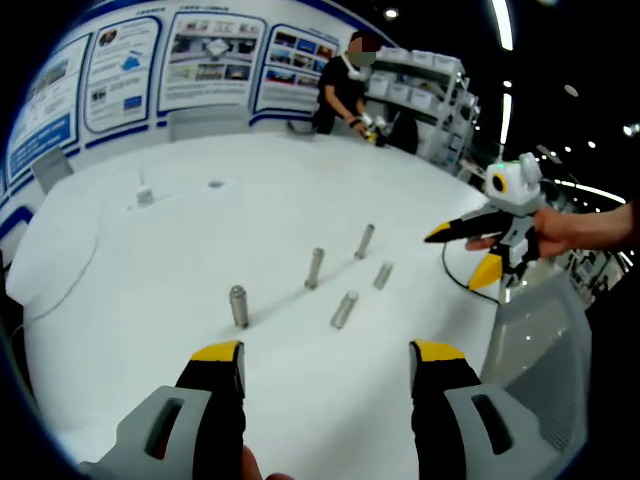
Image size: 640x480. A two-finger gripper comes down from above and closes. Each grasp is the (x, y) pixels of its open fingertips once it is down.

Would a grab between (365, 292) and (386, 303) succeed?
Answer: No

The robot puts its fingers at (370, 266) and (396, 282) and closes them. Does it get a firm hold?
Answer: Yes

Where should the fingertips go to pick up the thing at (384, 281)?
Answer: [[373, 270], [393, 279]]

